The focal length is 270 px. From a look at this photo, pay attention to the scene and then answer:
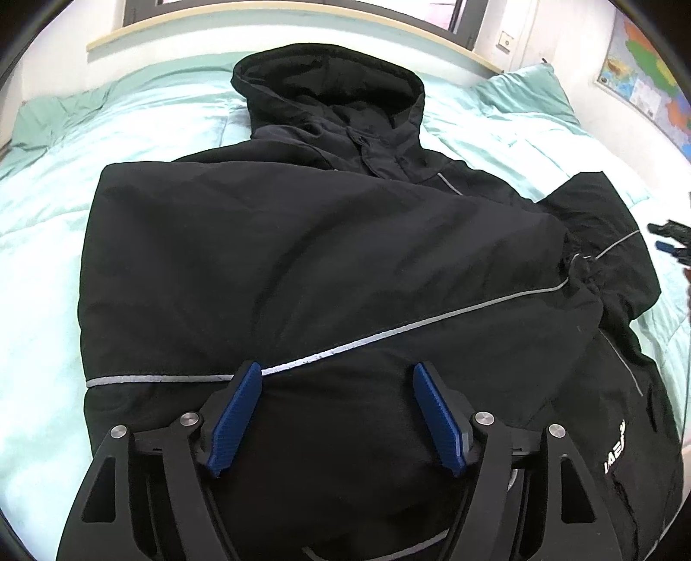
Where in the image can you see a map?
(648, 82)

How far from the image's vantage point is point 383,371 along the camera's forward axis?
0.112 meters

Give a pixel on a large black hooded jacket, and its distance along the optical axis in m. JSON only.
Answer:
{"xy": [311, 258], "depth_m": 0.138}

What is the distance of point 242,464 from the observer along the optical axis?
80 mm

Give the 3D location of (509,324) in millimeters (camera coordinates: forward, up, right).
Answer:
(144, -18, 106)

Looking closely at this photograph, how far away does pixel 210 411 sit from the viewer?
0.074 metres

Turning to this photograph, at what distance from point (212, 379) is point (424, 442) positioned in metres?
0.090

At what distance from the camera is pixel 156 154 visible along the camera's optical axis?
0.201 metres

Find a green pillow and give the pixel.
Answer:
(523, 95)

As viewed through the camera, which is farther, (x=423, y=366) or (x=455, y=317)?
(x=455, y=317)

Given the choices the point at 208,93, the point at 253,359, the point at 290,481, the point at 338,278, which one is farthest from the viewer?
the point at 208,93

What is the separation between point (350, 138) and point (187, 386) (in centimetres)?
25.5

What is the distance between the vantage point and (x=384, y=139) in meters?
0.260

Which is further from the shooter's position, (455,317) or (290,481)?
(455,317)

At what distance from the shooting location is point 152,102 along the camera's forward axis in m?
0.300

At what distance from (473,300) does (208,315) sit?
0.146 m

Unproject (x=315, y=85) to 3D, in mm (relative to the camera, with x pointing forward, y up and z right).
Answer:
(297, 300, -36)

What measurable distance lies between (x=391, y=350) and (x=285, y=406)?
5.4 centimetres

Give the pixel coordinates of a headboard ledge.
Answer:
[276,6]

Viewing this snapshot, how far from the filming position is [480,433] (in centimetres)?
6.7

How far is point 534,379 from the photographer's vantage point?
12.5cm
